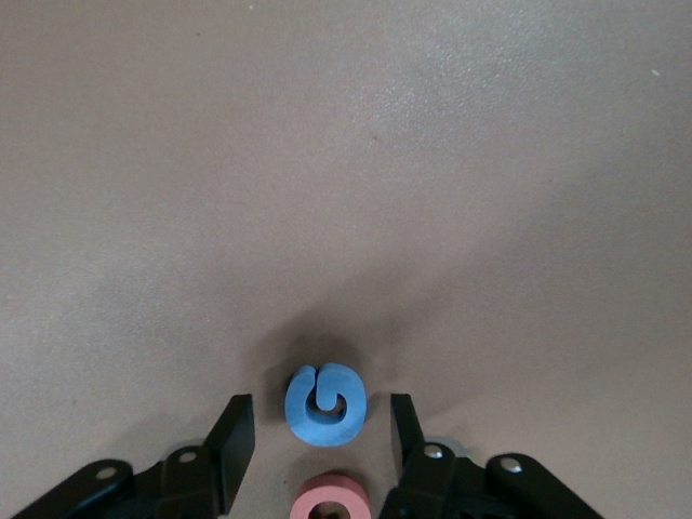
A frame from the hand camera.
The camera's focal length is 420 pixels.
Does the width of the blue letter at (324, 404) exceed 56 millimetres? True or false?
false
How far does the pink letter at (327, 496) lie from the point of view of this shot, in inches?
about 6.4 inches
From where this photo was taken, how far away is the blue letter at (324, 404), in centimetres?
about 16.1 centimetres
